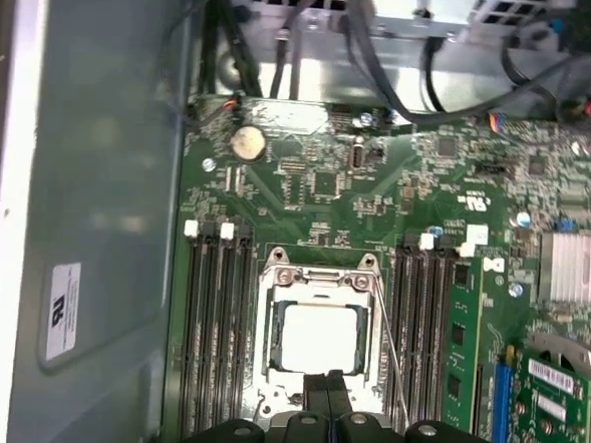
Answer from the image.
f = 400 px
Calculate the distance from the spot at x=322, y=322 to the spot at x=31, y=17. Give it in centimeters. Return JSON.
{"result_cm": 19.0}

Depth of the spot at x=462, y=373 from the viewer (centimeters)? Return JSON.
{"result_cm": 21.8}

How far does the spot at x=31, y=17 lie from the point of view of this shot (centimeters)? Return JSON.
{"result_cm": 9.6}

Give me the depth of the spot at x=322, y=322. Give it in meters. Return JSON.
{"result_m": 0.232}

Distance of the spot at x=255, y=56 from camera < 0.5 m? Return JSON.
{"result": true}

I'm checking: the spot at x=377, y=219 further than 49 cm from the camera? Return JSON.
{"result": false}

